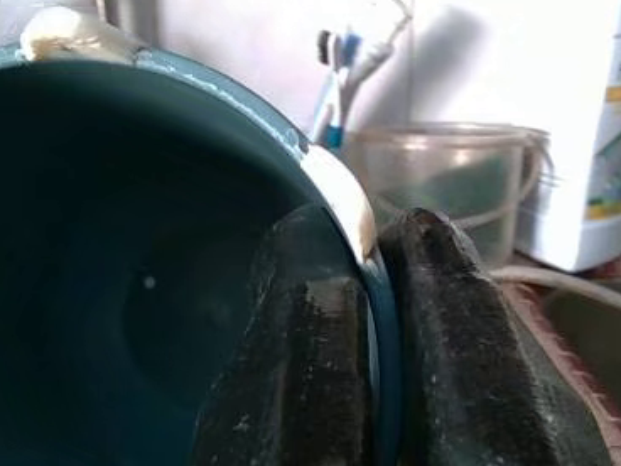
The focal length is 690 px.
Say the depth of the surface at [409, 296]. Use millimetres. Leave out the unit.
76

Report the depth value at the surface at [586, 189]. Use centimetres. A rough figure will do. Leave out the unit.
44

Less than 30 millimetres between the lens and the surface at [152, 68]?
No

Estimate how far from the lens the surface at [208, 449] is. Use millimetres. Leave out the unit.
61

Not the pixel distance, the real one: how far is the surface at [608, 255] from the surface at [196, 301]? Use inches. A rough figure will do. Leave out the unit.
15

